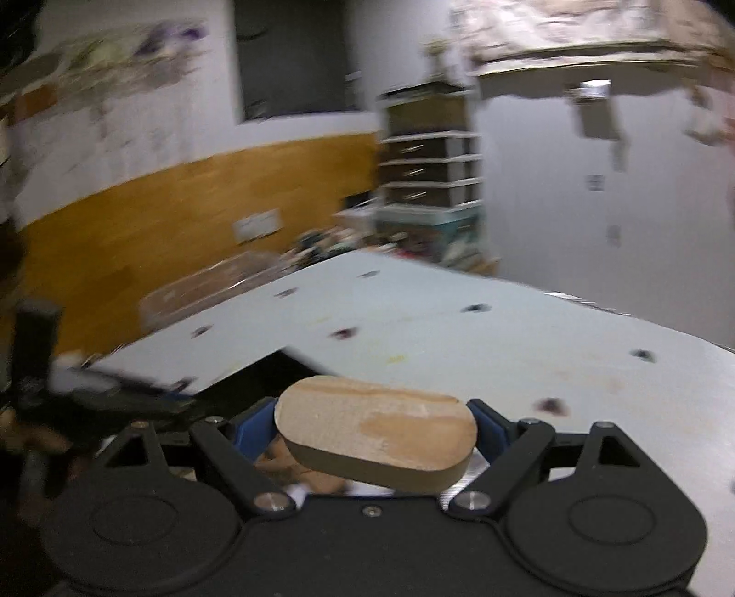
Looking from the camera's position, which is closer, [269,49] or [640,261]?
[640,261]

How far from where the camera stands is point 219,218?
112.3 cm

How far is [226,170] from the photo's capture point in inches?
42.73

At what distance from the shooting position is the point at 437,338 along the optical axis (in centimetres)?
43.8

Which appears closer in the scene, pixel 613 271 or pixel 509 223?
pixel 613 271

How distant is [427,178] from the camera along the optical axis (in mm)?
1162

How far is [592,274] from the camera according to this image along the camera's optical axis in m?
1.038

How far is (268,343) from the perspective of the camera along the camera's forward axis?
1.567 ft

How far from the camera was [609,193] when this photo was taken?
0.883 m

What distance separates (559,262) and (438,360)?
983mm

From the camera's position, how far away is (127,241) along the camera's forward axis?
0.907 m

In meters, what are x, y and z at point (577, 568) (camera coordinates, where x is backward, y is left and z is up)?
(-0.035, -0.031, -0.038)

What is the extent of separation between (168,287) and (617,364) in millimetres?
1018

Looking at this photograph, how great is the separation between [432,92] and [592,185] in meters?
0.653

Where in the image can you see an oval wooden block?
(375, 424)

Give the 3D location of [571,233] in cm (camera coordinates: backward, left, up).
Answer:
(-105.0, -69.8, 30.2)

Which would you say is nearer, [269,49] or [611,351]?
[611,351]

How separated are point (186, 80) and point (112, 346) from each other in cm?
99.0
